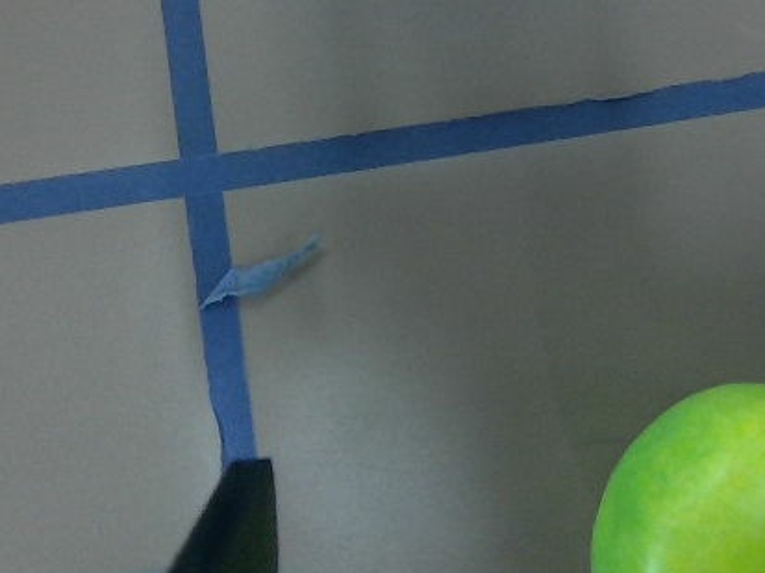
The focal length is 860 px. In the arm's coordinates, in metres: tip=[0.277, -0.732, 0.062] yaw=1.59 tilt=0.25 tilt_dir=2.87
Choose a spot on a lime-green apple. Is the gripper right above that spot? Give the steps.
Lime-green apple: at (695, 523)
Going straight down, the gripper lands at: (497, 418)
Error right in the picture ~ 0.035 m
Error up in the picture ~ -0.013 m
Picture right, in the arm's axes = (cos(yaw), sin(yaw)) = (cos(1.59), sin(1.59)) = (-0.019, 1.000)
Picture up, in the arm's axes = (-sin(yaw), cos(yaw)) = (-1.000, -0.019)
Move = error right * picture right + error up * picture up = 0.035 * (-0.019, 1.000) + (-0.013) * (-1.000, -0.019) = (0.012, 0.035) m
New position = tip + move = (0.277, -0.732) + (0.012, 0.035) = (0.289, -0.697) m
Length of the move = sqrt(0.012**2 + 0.035**2) = 0.037 m
Lined up (within 0.02 m)? 0.037 >= 0.02, so no
